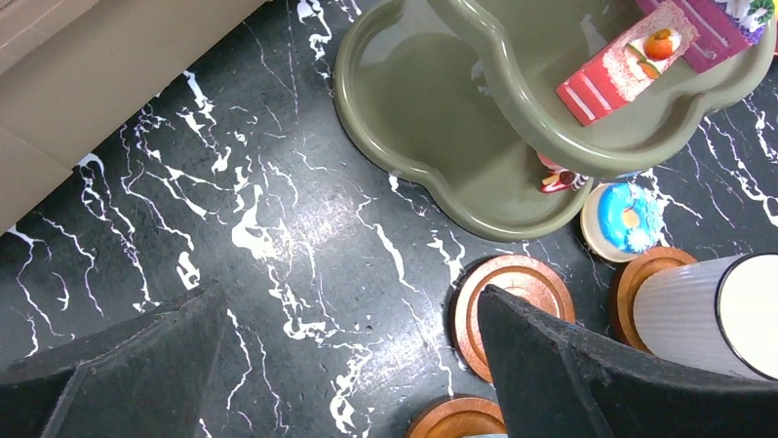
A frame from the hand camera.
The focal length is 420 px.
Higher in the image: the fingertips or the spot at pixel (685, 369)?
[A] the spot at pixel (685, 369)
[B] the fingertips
[B]

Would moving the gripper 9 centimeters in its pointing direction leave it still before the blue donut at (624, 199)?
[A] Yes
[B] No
[A]

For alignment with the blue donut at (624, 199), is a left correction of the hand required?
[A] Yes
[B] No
[B]

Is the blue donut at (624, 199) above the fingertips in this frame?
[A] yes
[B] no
[A]

